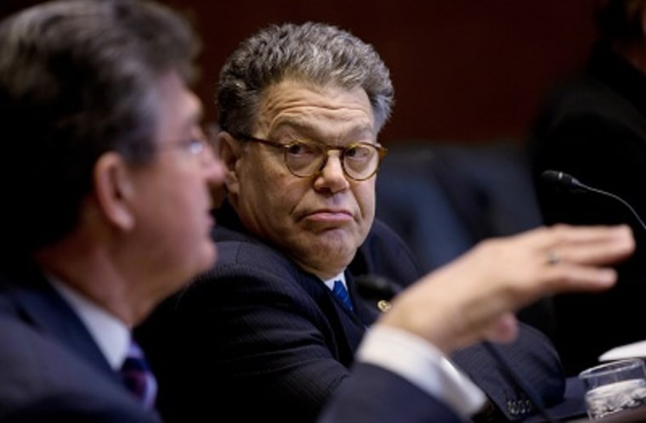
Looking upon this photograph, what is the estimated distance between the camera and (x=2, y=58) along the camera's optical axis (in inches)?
130

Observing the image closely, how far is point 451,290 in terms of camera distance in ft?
10.9

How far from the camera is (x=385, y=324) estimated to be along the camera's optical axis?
3.34 m

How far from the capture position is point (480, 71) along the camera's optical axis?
9750 mm

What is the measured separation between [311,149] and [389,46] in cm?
437

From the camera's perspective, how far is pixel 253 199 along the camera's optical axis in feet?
17.2

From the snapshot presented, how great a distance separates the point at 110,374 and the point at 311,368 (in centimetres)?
128

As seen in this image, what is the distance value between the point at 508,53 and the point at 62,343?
6.61 meters

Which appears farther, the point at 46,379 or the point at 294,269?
the point at 294,269

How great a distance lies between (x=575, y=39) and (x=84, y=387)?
6.94m

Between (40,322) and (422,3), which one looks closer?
(40,322)

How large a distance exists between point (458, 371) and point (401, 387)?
5.84 feet

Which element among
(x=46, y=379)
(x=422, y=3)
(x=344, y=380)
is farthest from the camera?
(x=422, y=3)

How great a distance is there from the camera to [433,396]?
10.8 feet

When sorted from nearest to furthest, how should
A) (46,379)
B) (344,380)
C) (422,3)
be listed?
(46,379) → (344,380) → (422,3)

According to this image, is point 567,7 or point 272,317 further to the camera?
point 567,7

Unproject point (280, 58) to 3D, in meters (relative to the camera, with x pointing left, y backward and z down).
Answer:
(0.08, -5.23, -0.28)

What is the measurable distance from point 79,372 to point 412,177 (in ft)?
15.9

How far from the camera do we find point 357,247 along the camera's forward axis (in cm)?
537

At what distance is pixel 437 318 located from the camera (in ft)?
10.8

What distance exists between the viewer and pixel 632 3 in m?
7.23

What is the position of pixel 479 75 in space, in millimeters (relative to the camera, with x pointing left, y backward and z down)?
(-534, -9758, -464)

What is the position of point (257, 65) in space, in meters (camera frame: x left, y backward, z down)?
(0.12, -5.25, -0.27)
